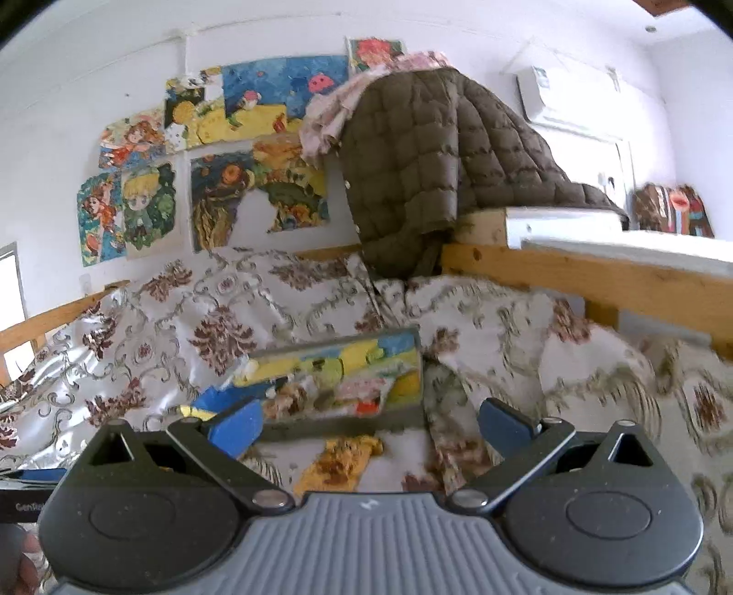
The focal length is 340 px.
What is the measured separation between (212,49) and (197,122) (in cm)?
37.2

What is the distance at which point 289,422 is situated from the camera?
40.5cm

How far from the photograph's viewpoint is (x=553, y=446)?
69mm

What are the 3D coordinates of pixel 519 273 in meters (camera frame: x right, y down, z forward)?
(0.242, -0.074, 0.516)

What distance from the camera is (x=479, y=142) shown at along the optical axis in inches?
31.01

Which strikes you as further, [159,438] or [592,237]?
[592,237]

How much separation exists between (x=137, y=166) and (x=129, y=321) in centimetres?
76.6

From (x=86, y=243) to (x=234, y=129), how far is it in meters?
0.796

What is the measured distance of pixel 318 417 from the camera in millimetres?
403

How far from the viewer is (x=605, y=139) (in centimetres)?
142.0

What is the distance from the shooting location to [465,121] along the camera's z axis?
0.793 meters

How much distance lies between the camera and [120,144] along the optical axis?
977mm

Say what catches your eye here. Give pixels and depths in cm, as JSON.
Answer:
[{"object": "wooden bed rail", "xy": [595, 283], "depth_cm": 35.8}, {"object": "brown quilted jacket", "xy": [434, 164], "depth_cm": 71.2}]

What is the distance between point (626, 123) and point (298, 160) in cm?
186.9

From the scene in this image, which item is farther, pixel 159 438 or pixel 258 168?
pixel 258 168

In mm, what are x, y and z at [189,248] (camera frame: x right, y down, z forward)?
(-700, -270, 1157)

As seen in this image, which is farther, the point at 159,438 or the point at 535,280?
the point at 535,280

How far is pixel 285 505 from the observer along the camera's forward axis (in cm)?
5.1
